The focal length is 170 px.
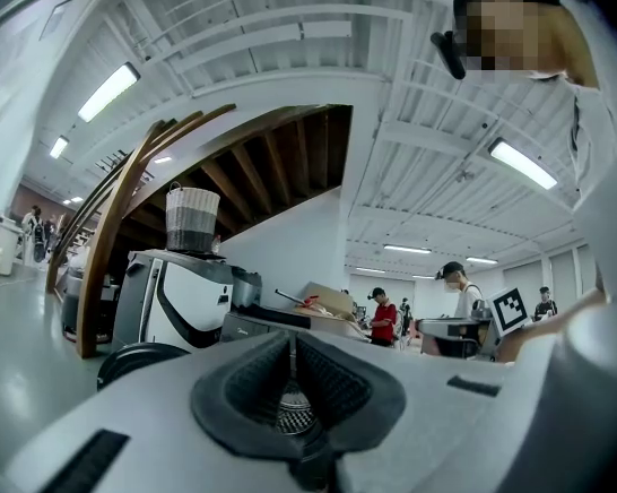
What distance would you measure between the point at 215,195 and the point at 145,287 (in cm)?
74.7

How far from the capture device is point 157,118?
1.117m

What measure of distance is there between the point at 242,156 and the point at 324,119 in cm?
78.3

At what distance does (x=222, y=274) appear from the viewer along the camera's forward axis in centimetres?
98.6

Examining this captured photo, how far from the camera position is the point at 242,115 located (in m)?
1.162

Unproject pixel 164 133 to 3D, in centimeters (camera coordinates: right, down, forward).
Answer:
(-132.0, -107.8, 110.1)

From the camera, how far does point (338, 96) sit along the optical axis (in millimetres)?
1049

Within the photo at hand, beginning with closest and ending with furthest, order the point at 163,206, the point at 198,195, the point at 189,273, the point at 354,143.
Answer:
the point at 189,273 < the point at 198,195 < the point at 163,206 < the point at 354,143

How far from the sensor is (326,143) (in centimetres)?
155.5

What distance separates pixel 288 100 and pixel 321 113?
0.296 m

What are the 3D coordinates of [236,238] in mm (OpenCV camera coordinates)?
(-1000, -122, 2249)

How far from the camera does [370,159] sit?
1667 millimetres

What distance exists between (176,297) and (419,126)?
7.972 ft

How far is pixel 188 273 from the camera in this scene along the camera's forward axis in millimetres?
789

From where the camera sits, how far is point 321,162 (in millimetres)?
1830

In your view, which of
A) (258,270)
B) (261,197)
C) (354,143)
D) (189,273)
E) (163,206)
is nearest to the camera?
(189,273)

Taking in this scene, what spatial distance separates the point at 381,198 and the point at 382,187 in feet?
1.114

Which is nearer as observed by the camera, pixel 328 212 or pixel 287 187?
pixel 287 187

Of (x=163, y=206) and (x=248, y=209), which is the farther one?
(x=248, y=209)

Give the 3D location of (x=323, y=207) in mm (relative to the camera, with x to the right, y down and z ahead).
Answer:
(222, -561, 2416)

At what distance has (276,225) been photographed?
2312 millimetres

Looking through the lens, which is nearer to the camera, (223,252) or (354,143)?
(354,143)

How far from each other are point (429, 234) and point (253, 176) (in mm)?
4100
